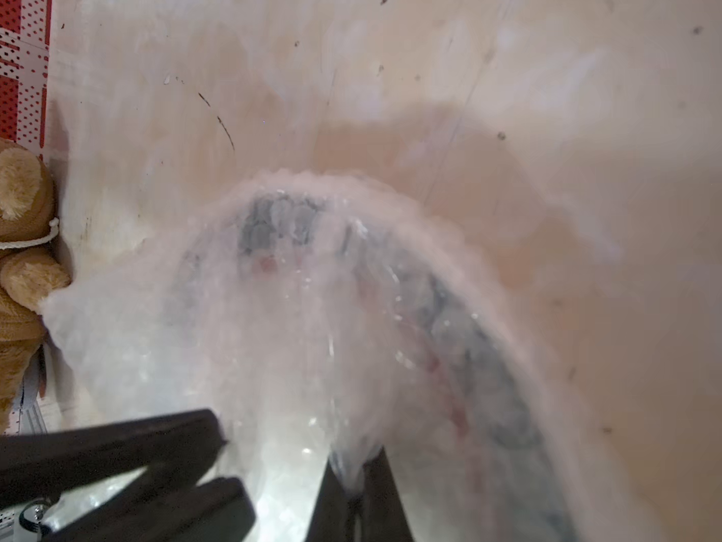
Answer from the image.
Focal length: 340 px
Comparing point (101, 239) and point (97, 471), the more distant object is point (101, 239).
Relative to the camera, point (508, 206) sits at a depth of 87mm.
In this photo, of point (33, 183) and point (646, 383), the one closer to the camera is point (646, 383).
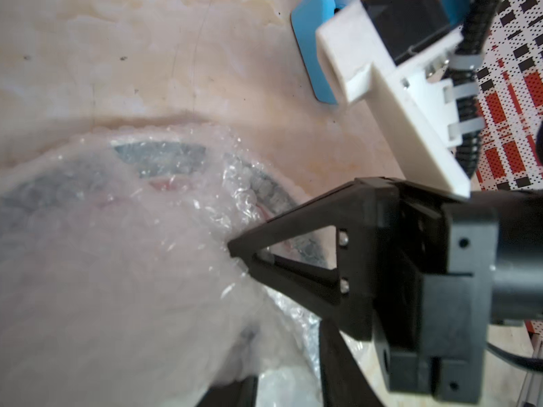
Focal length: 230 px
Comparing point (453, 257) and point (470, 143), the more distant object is point (470, 143).
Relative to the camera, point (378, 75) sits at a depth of 91mm.
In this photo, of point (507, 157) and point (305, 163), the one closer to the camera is point (305, 163).
